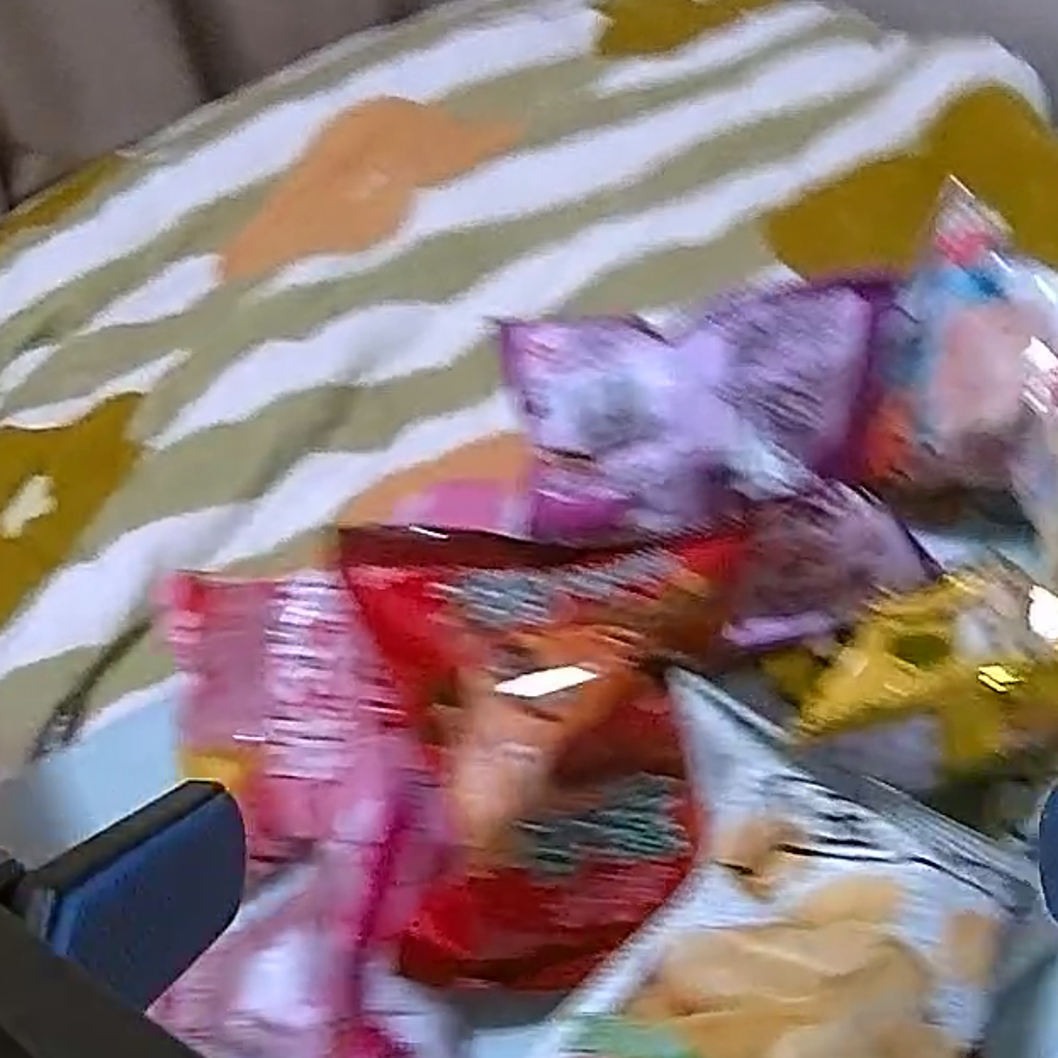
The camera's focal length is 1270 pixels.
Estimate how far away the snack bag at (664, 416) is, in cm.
38.3
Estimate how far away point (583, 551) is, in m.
0.317
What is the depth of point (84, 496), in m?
0.808
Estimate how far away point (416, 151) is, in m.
1.037
